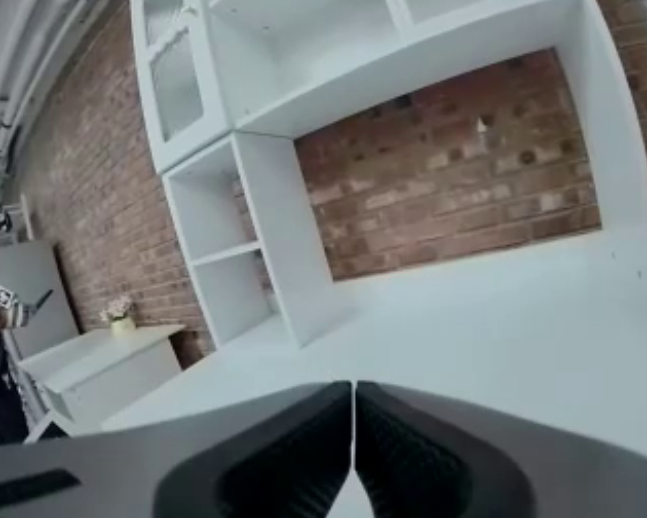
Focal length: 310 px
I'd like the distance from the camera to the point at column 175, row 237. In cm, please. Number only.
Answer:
128.8
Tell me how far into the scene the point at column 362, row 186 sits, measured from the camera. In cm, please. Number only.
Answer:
83.5
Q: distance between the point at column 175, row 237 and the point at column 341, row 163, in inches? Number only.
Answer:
33.0
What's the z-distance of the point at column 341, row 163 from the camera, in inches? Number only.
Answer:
33.3
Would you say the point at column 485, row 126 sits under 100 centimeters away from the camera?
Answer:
yep
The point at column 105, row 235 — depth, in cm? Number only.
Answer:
161.9
